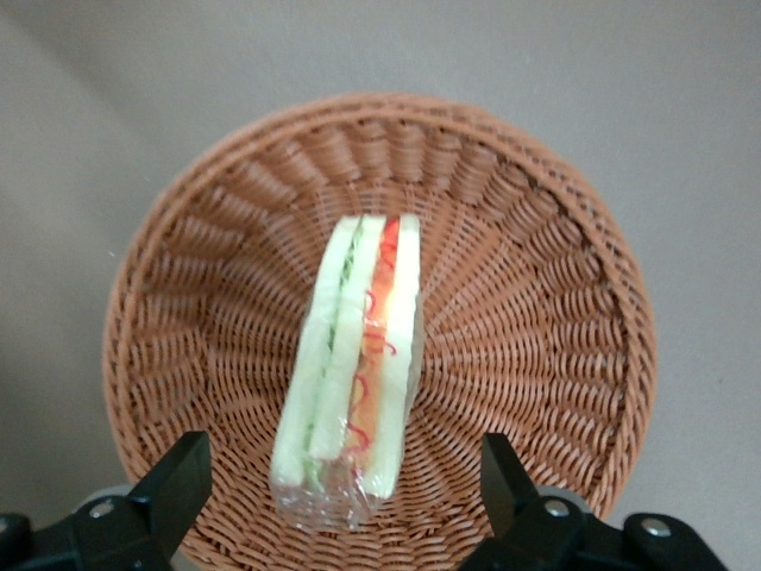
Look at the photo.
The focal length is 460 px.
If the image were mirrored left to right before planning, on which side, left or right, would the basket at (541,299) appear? left
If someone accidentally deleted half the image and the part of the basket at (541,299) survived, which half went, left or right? left
